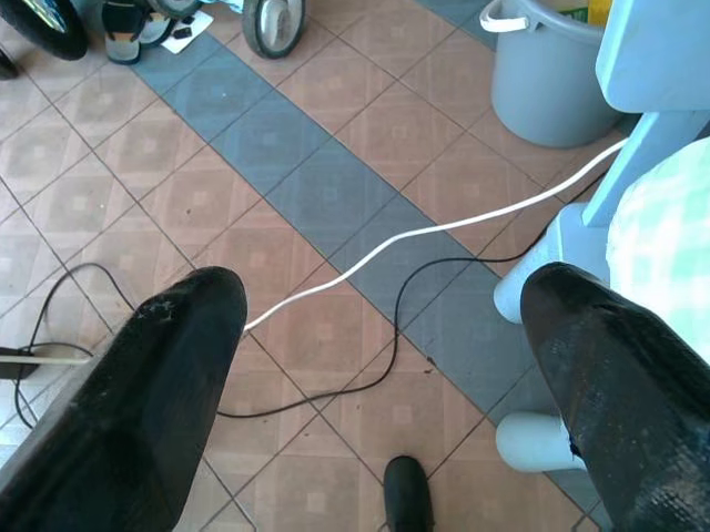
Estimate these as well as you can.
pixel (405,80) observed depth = 952 millimeters
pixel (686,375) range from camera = 59 millimeters
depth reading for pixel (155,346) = 64 millimeters
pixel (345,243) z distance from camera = 861 millimeters
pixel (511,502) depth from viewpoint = 692 millimeters
